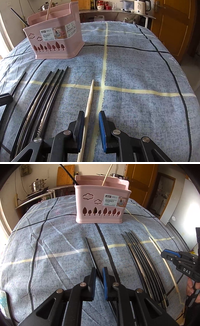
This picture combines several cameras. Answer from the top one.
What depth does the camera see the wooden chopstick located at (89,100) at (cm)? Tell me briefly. Around 14.0 centimeters.
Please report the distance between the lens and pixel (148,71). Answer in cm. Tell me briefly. About 18.5 centimeters from the camera.
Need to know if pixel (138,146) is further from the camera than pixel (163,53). No.
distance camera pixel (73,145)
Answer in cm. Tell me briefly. That's 6.0 centimeters.
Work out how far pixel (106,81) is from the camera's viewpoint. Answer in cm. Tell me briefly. The camera is 17.1 centimeters from pixel (106,81).
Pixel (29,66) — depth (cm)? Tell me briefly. Maybe 21.8 centimeters.
